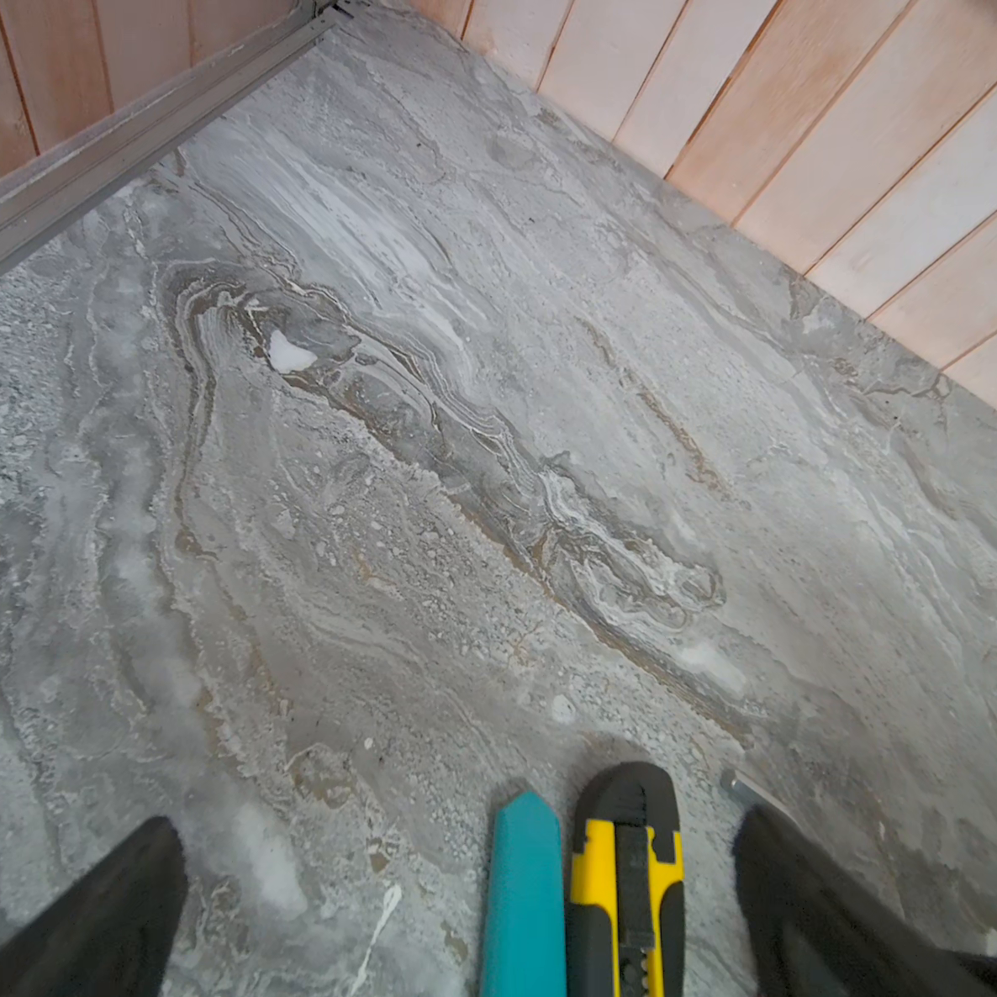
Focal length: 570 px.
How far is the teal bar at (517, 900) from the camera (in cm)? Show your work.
Actual size ≈ 2.5 cm
Edges: (487, 900), (562, 900)
Size in the image = 562 - 487 = 75 px
Depth = focal length × actual size / size in the image = 570 × 2.5 / 75 = 19.0 cm
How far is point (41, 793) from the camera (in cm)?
16.1
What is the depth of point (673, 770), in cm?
23.0
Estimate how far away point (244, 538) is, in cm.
21.0
